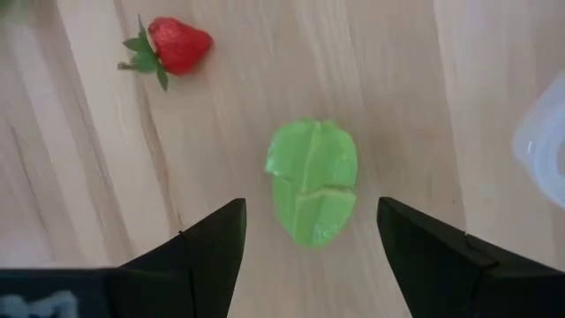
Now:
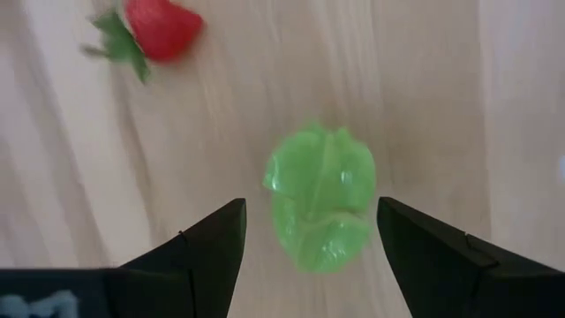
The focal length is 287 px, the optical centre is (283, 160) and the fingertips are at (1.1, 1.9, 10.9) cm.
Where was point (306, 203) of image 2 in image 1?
[299, 181]
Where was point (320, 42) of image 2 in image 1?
[307, 51]
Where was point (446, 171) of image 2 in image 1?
[419, 158]
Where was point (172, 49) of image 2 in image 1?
[187, 63]
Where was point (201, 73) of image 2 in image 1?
[211, 81]
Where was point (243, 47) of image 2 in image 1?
[244, 59]
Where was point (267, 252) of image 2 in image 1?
[268, 230]
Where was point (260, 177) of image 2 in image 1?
[261, 166]
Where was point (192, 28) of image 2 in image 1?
[202, 46]
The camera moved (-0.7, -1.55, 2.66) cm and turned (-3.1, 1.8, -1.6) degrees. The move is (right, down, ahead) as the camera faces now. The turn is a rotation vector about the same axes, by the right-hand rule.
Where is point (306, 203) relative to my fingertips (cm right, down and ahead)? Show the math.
In image 1: (299, 181)
Lens distortion: small
With the camera's turn undone = (299, 181) rotated by (3.1, -1.8, 1.6) degrees = (290, 166)
Disparity in y = 166 - 203 = -37 px
Pixels from centre = 166 - 160 = 6 px
Depth = (focal length * move down - pixels from centre * move ahead) / disparity = (287 * (-1.55) - 6 * 2.66) / (-37) = (-444.85 - 15.96) / (-37) = -460.81 / (-37) = 12.5 cm
Right of the camera = (x - centre x) * depth / focal length = (306 - 283) * 12.5 / 287 = 1.0 cm
Down from the camera = (y - centre y) * depth / focal length = (203 - 160) * 12.5 / 287 = 1.9 cm
Offset = (right, down, depth) - fingertips = (1.0, 1.9, 12.5) - (1.1, 1.9, 10.9) = (-0.1, 0.0, 1.6) cm
Between the fingers? maybe
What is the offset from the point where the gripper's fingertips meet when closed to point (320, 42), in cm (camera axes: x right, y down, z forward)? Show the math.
In image 1: (307, 51)
Lens distortion: small
With the camera's turn undone = (307, 51) rotated by (3.1, -1.8, 1.6) degrees = (302, 34)
Disparity in x = 302 - 320 = -18 px
Pixels from centre = 302 - 283 = 19 px
Depth = (focal length * move right - pixels from centre * move ahead) / disparity = (287 * (-0.7) - 19 * 2.66) / (-18) = (-200.9 - 50.54) / (-18) = -251.44 / (-18) = 14.0 cm
Right of the camera = (x - centre x) * depth / focal length = (320 - 283) * 14.0 / 287 = 1.8 cm
Down from the camera = (y - centre y) * depth / focal length = (42 - 160) * 14.0 / 287 = -5.8 cm
Offset = (right, down, depth) - fingertips = (1.8, -5.8, 14.0) - (1.1, 1.9, 10.9) = (0.7, -7.7, 3.1) cm
Between the fingers? no
